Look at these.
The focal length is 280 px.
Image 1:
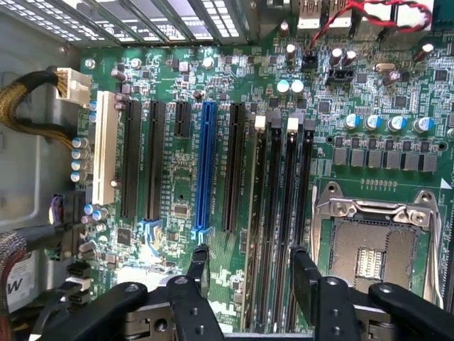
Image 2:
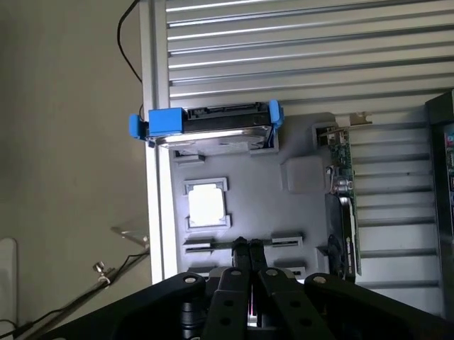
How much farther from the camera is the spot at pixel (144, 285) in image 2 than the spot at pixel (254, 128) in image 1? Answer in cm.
104.9 centimeters.

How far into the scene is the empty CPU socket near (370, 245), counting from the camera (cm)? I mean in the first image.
Around 18.0 centimeters.

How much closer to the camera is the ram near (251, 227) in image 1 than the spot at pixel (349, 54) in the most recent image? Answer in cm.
17.0 centimeters.

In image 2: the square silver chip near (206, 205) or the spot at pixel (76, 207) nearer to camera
The square silver chip near (206, 205).

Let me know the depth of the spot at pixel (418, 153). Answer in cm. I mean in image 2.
Around 34.5 centimeters.

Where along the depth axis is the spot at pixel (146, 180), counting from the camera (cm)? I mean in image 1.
Around 21.4 centimeters.

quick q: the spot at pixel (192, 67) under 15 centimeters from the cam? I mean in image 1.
No.

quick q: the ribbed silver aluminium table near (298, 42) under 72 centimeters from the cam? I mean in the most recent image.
Yes.

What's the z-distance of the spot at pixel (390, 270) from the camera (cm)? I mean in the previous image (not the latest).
Around 17.8 centimeters.

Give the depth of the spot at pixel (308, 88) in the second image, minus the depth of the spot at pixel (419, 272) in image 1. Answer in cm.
18.5 centimeters.

